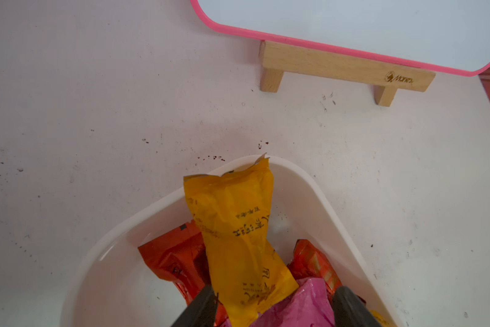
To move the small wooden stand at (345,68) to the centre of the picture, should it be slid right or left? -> Left
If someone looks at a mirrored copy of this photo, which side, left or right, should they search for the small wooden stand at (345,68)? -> Left
